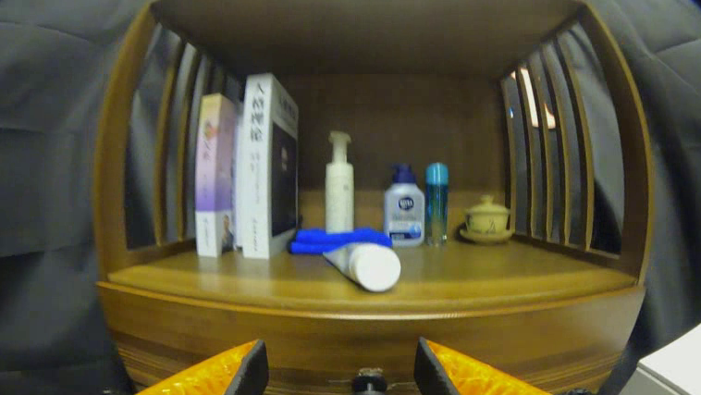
<question>Tell me the distance from the viewpoint to the tube located at (x=367, y=265). Round it.</question>
<answer>23cm</answer>
<question>Say the depth of the drawer located at (x=369, y=345). Round it.</question>
<answer>19cm</answer>
<question>Which is farther out, the counter located at (x=487, y=276) or the surface at (x=88, y=229)?</question>
<answer>The surface at (x=88, y=229)</answer>
<question>What depth does the camera see the surface at (x=435, y=151) at? Round it.</question>
<answer>55cm</answer>
